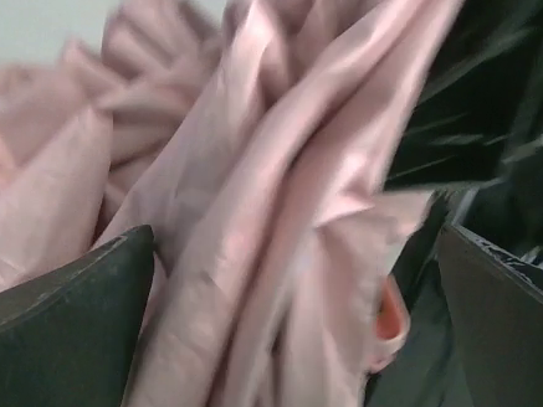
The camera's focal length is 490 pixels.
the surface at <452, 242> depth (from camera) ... 137 mm
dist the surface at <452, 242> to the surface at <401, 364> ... 335 mm
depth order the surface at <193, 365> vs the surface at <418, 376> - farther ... The surface at <418, 376>
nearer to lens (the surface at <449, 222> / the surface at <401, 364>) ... The surface at <401, 364>
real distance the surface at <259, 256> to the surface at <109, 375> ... 47 mm
